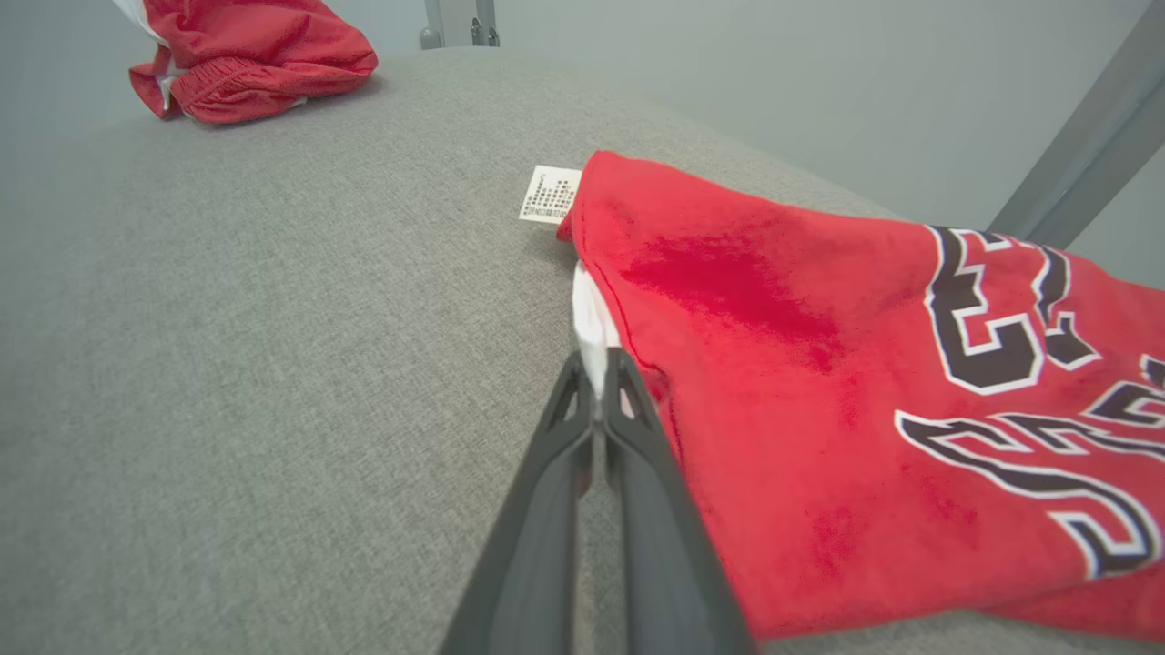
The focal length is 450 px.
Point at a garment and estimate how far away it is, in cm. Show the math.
Pixel: (252, 57)
Opposite edges: (153, 61), (377, 61)
Size in the image = 377 − 153 = 224 px
Real size ≈ 14.4 cm
Distance = focal length × real size / size in the image = 450 × 14.4 / 224 = 28.9 cm
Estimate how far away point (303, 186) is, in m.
0.24
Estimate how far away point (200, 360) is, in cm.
16.2
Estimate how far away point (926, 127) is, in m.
0.42
